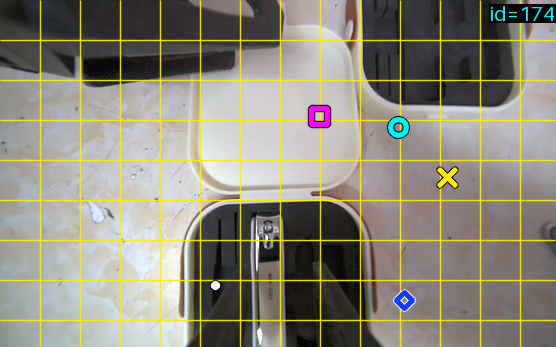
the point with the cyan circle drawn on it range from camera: 13.9 centimeters.
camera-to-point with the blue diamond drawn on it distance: 12.7 centimeters.
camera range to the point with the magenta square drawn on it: 13.2 centimeters.
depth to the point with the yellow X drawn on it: 13.6 centimeters.
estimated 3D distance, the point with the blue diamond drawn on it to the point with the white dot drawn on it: 12.2 centimeters.
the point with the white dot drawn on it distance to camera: 11.7 centimeters.
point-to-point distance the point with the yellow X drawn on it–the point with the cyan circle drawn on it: 4.7 centimeters.
